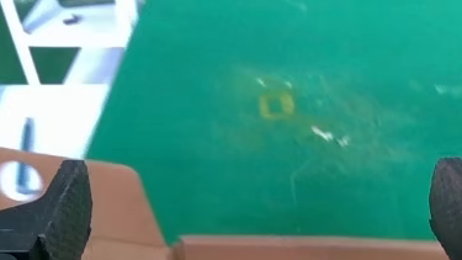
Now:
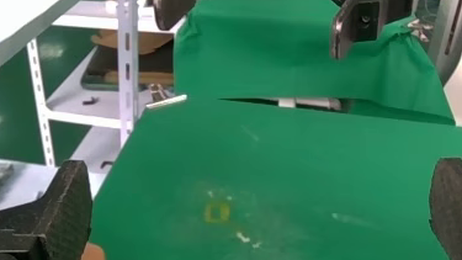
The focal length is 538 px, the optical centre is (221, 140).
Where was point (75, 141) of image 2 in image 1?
[64, 65]
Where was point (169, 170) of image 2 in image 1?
[197, 60]
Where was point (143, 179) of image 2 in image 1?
[165, 75]
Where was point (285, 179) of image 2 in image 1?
[357, 51]
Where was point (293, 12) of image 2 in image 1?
out of view
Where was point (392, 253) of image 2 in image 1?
out of view
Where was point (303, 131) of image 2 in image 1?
out of view
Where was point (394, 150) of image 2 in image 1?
out of view
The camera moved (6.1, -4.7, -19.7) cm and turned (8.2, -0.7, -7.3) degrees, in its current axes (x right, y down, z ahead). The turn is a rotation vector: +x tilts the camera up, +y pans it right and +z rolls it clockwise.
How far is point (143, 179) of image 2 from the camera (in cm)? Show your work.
In image 1: (165, 75)
Lens distortion: small
With the camera's turn undone = (165, 75) rotated by (-8.2, 0.7, 7.3) degrees = (176, 146)
Shift in x = 176 − 143 = 33 px
Pixels from centre = 176 − 221 = -45 px
Depth = (focal length × move right − pixels from centre × move ahead) / shift = (538 × 6.1 − (-45) × (-19.7)) / 33 = (3281.8 − 886.5) / 33 = 2395.3 / 33 = 72.6 cm
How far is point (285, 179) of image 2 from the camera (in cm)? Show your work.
In image 1: (357, 51)
Lens distortion: small
With the camera's turn undone = (357, 51) rotated by (-8.2, 0.7, 7.3) degrees = (368, 147)
Shift in x = 368 − 285 = 83 px
Pixels from centre = 368 − 221 = 147 px
Depth = (focal length × move right − pixels from centre × move ahead) / shift = (538 × 6.1 − 147 × (-19.7)) / 83 = (3281.8 − (-2895.9)) / 83 = 6177.7 / 83 = 74.4 cm
